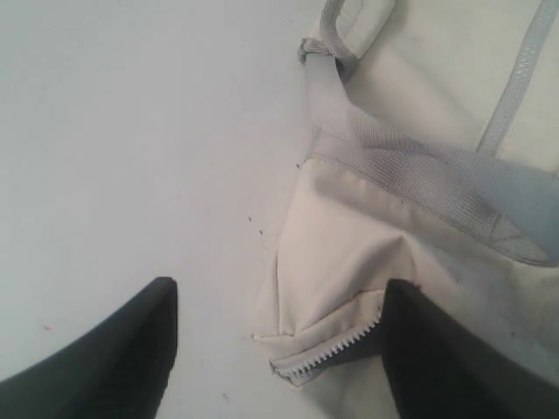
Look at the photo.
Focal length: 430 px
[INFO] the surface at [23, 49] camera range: 10.2 inches
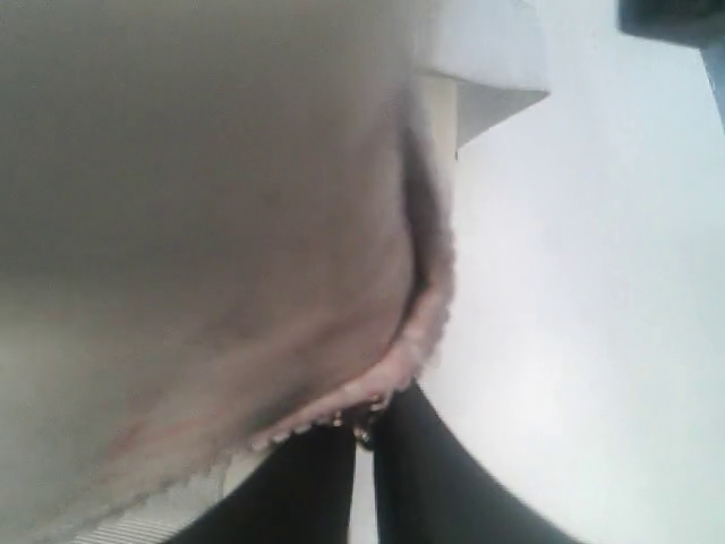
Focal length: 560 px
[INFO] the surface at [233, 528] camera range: 2.4 inches
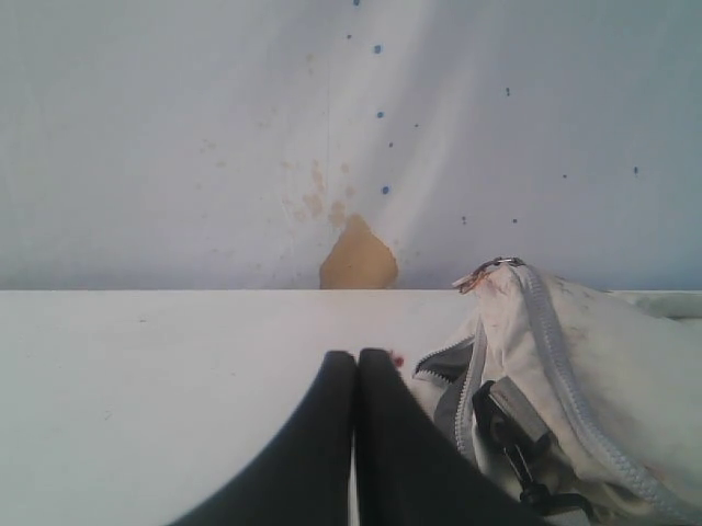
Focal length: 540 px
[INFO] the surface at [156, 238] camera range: 31.5 inches
